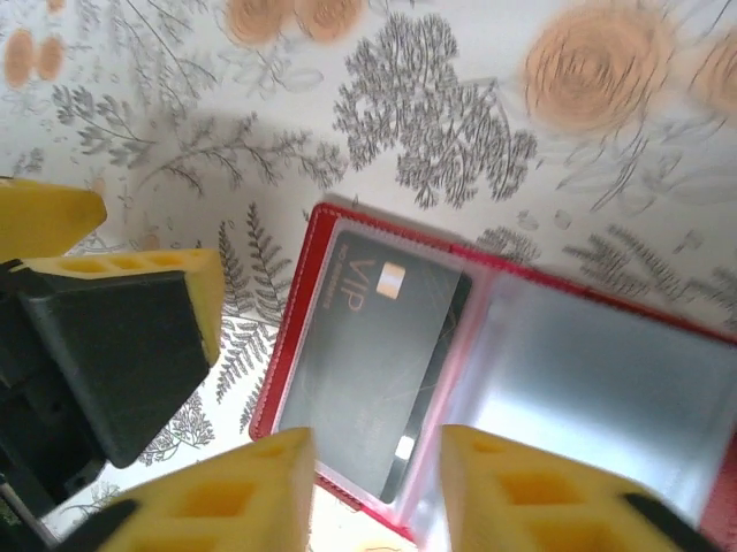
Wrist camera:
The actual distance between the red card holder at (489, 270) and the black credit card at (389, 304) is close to 0.036 m.
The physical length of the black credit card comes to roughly 0.086 m.
